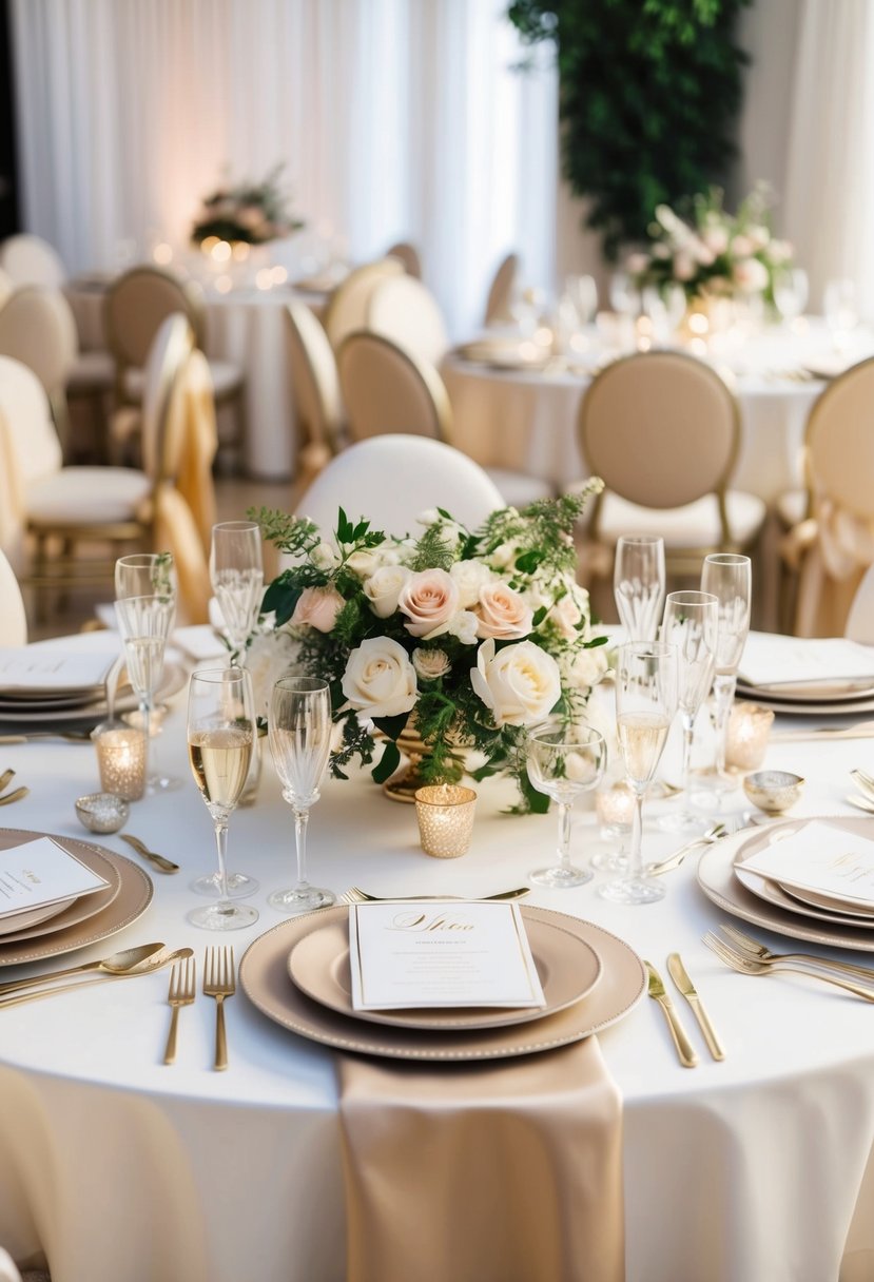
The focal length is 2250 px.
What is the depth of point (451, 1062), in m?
1.675
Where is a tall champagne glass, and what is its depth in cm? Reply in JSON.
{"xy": [641, 749], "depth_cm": 190.3}
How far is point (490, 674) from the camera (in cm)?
200.7
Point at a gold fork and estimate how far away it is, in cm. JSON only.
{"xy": [219, 991], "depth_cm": 177.8}
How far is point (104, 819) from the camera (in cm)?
209.1
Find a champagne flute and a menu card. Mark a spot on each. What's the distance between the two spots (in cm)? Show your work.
Champagne flute: pixel (219, 773), depth ≈ 185.1 cm
Menu card: pixel (441, 955), depth ≈ 177.8 cm
Offset across the image ≈ 22.9 cm
Depth offset = 185.1 - 177.8 = 7.3 cm
Distance = sqrt(offset across the image^2 + depth offset^2) = sqrt(22.9^2 + 7.3^2) = 24.0 cm
